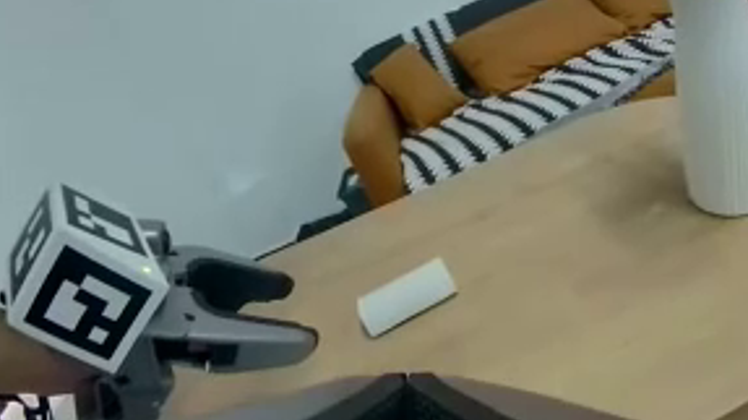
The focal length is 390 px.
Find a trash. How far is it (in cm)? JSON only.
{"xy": [402, 298], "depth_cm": 39.9}
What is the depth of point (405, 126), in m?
1.289
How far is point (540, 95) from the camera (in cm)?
103.2
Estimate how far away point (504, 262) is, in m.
0.422
